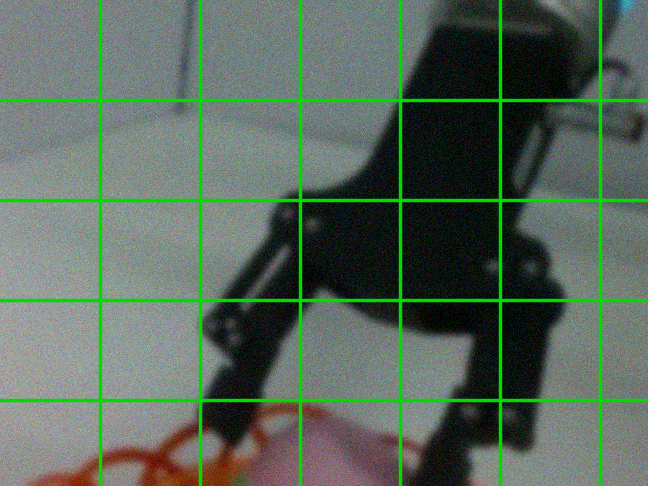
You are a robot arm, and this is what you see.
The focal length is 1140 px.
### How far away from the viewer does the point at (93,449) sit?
about 45.4cm

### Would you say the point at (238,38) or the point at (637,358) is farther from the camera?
the point at (238,38)

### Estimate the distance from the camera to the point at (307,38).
about 100.4cm

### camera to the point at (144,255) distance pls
about 67.3cm

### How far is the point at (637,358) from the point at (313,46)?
about 48.0cm

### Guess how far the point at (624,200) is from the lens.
about 94.9cm

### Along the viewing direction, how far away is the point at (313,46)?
about 100.4cm

